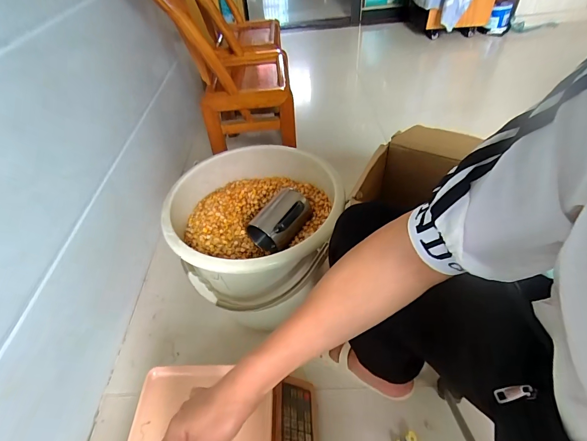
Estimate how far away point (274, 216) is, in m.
0.617
